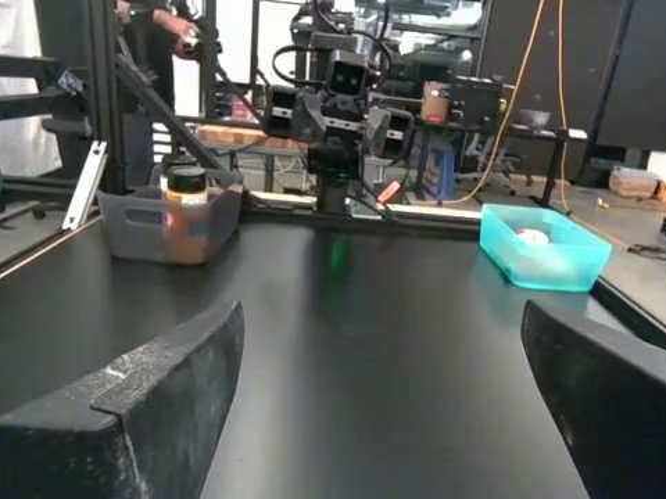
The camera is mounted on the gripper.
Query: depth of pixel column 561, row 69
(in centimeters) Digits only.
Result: 428
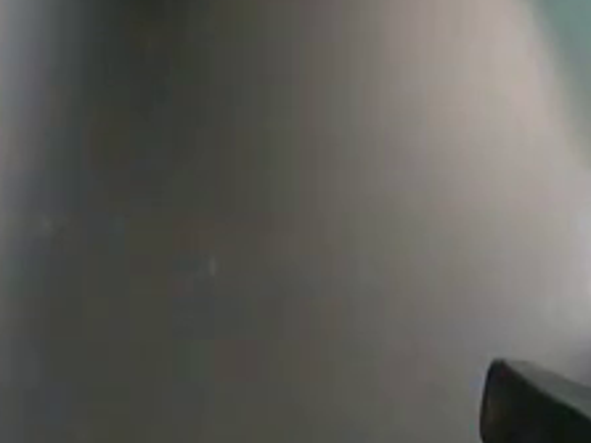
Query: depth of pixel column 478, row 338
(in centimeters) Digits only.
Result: 30
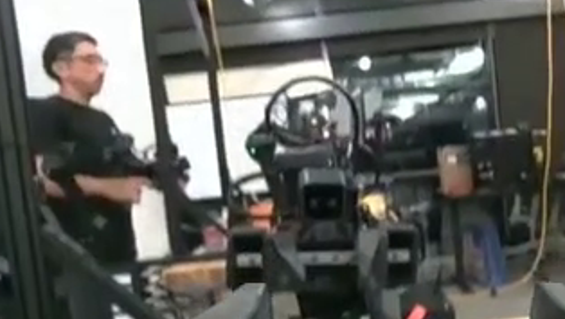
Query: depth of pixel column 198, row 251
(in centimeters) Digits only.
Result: 190
